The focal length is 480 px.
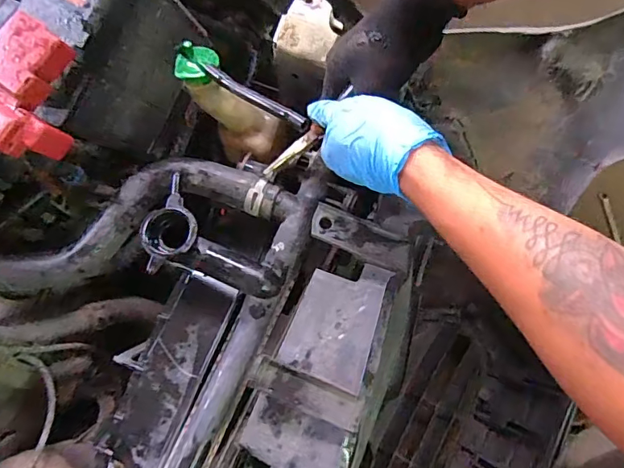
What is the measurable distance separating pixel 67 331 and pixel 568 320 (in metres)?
0.583

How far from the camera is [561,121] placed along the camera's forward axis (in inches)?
36.21

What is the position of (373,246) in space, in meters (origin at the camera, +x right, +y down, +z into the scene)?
(0.054, 0.010, 0.422)

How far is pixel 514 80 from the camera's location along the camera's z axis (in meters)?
0.921

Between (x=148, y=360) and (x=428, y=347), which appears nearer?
(x=148, y=360)

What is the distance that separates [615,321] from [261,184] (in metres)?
0.298

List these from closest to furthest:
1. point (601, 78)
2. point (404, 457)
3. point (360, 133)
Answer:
point (360, 133), point (601, 78), point (404, 457)

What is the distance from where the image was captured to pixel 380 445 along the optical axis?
986mm

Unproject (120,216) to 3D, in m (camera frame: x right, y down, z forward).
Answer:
(-0.179, -0.018, 0.453)

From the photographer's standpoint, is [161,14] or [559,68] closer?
[161,14]

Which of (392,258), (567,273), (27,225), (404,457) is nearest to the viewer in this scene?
(567,273)

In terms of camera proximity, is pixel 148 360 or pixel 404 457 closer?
pixel 148 360

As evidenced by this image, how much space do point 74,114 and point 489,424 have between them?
896mm

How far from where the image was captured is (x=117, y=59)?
451 millimetres

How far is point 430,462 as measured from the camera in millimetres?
952

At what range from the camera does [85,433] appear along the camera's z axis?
73.6cm

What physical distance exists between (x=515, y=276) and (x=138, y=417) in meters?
0.358

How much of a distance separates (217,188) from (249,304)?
0.111m

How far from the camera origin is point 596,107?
0.871 m

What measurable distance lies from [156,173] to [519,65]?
2.468 feet

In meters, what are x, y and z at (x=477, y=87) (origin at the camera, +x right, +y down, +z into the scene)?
(0.339, -0.302, 0.958)

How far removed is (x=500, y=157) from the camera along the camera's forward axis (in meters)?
1.015

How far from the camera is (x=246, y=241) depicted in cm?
52.4
